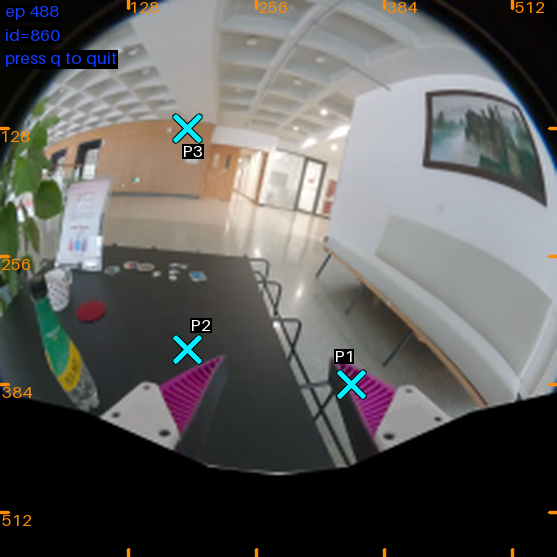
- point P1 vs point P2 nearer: point P1
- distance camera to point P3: 521.3 cm
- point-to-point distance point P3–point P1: 761.6 cm
